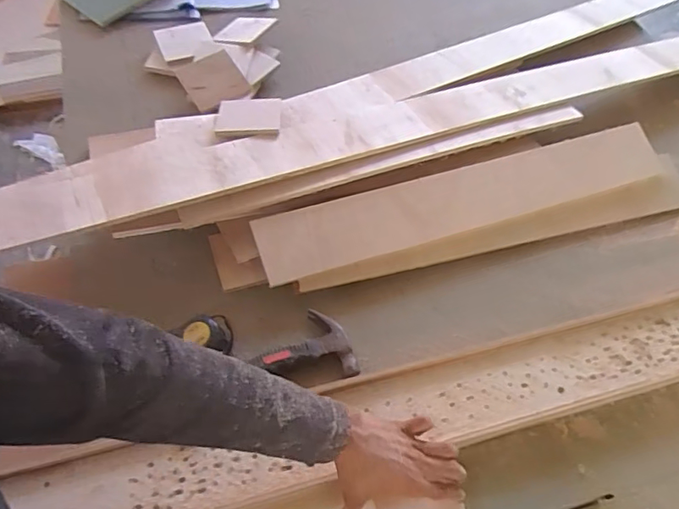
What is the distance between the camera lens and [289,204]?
772 mm

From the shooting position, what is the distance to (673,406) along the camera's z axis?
69.8 cm

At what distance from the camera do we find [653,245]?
33.43 inches

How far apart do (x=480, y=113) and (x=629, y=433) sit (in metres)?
0.52

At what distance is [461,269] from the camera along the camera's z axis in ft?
2.63

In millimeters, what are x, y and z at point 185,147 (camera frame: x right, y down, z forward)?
(-229, -158, 802)

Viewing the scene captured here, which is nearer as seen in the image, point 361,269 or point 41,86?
point 361,269

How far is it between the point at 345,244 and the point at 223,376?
13.87 inches

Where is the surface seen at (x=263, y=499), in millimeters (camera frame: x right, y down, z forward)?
(-84, 270, 587)

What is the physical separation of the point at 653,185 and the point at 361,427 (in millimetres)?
673

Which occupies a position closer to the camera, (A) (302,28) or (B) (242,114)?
(B) (242,114)

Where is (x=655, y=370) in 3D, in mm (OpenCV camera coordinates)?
(421, 155, 716)

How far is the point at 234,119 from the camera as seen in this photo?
0.85 metres

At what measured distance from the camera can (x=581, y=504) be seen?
626 millimetres

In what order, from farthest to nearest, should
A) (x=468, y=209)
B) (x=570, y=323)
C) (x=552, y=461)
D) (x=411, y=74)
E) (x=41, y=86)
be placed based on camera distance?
(x=41, y=86), (x=411, y=74), (x=468, y=209), (x=570, y=323), (x=552, y=461)

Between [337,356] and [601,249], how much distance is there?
1.500 ft

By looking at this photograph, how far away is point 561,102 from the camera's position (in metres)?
0.92

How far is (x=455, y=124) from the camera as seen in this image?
0.86 meters

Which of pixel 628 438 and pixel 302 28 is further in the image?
pixel 302 28

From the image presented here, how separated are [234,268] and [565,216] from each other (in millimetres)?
521

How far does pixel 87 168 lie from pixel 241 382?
457mm

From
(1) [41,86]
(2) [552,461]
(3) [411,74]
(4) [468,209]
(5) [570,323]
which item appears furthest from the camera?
(1) [41,86]

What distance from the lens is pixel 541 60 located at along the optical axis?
1.01m
